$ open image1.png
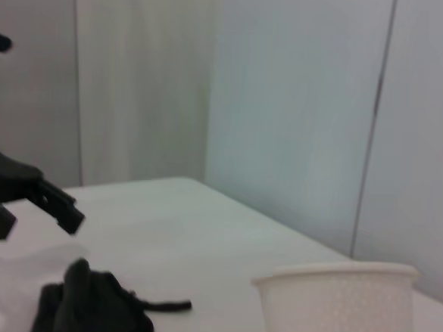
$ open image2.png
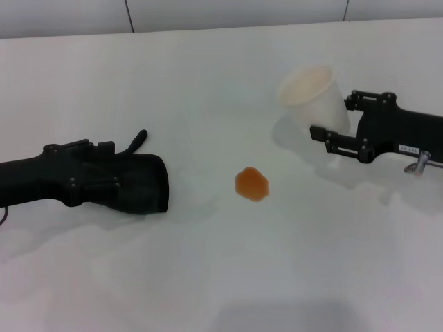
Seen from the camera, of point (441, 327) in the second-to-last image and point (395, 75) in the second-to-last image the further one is point (395, 75) in the second-to-last image.
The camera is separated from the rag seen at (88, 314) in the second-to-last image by 15.2 in.
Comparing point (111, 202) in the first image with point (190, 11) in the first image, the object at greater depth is point (190, 11) in the first image.
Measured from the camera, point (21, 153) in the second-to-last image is 71.2 in away.
